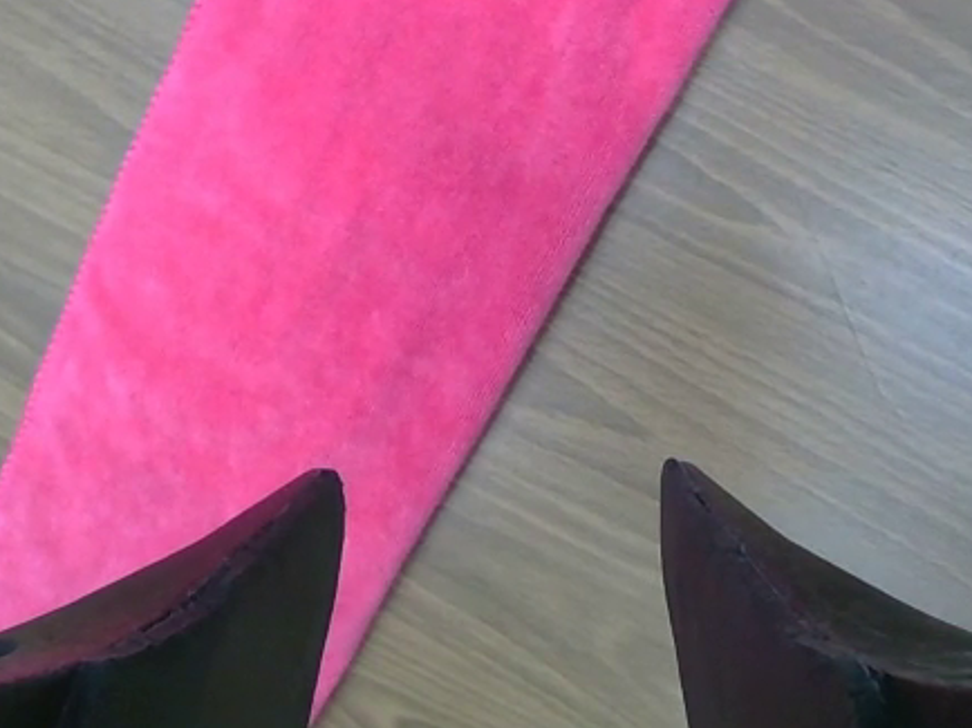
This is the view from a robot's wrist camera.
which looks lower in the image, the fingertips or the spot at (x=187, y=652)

the spot at (x=187, y=652)

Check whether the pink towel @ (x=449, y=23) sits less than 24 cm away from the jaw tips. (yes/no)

yes

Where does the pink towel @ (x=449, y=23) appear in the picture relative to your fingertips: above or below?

above

